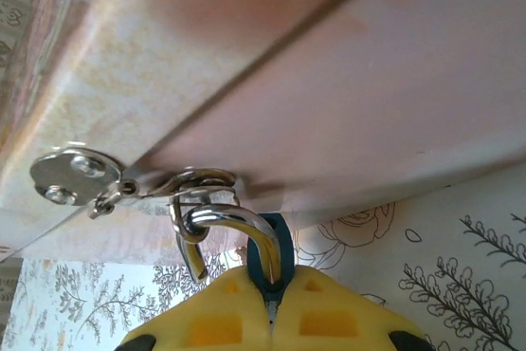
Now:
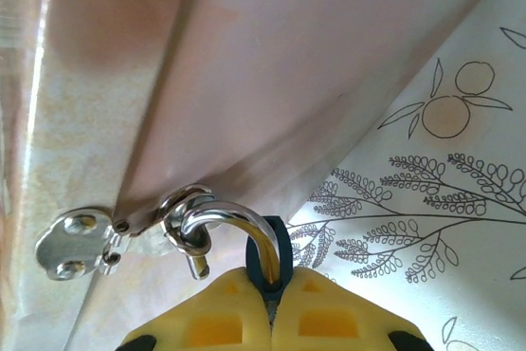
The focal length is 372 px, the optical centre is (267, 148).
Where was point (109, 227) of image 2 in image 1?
moved
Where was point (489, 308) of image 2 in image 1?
out of view
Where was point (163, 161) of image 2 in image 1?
moved
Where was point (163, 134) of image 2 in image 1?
moved
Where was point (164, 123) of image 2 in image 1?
moved
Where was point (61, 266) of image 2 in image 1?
moved
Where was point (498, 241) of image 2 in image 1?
out of view
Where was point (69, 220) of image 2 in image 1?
moved
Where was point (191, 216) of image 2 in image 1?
moved
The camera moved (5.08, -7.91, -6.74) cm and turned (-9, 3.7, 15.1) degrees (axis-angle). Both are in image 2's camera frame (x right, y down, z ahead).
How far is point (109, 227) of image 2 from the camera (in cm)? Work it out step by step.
Same point in image 1: it moved, so can't triangulate
Depth by eye: about 7.2 cm
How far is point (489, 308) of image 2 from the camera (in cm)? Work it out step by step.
Same point in image 1: out of view, so can't triangulate
Depth by eye: about 8.6 cm
